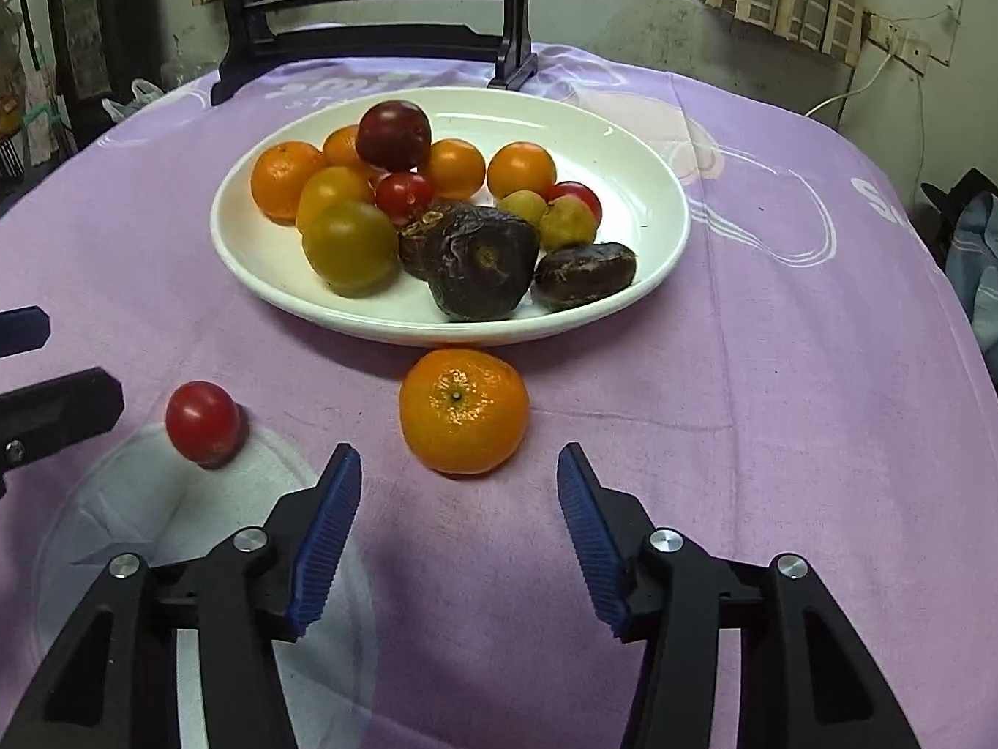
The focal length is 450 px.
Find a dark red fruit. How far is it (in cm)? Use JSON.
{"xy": [394, 139], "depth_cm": 20.7}
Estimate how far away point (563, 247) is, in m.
0.19
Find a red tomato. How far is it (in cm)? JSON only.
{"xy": [203, 420], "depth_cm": 13.6}
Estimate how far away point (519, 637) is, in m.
0.11
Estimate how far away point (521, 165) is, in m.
0.22
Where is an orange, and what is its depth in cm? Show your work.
Pixel: (464, 403)
Endpoints: (399, 412), (527, 412)
Size in pixels = 527 - 399 = 128 px
Actual size ≈ 4.1 cm
Depth = focal length * actual size / size in pixels = 450 * 4.1 / 128 = 14.4 cm
